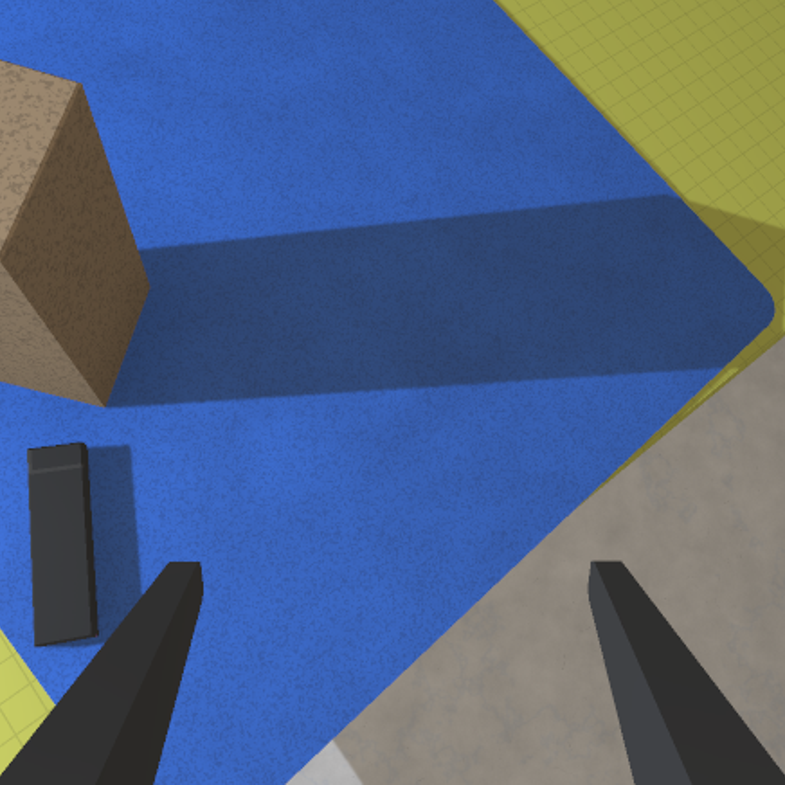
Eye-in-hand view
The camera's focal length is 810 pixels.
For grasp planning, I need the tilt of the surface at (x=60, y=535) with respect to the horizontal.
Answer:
Approx. 0°
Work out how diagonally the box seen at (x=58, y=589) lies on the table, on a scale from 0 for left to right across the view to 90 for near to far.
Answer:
Approx. 80°
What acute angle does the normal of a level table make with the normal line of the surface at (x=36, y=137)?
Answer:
Approx. 0°
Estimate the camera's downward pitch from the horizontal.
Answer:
Approx. 72°
